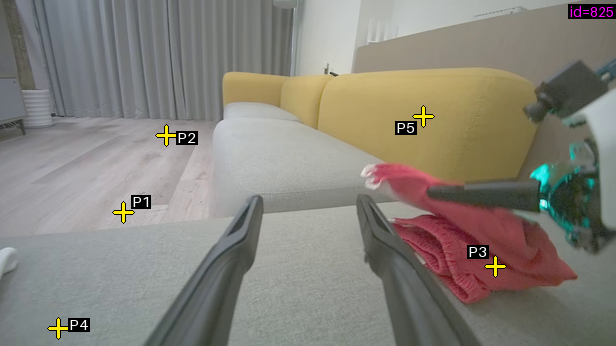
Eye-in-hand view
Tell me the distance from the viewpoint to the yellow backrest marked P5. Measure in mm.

Around 764 millimetres

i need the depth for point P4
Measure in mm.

Around 171 millimetres

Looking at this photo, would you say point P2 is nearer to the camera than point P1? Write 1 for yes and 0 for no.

0

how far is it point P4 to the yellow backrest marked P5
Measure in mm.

Around 891 millimetres

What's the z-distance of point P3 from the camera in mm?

Around 218 millimetres

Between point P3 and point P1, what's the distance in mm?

Around 1256 millimetres

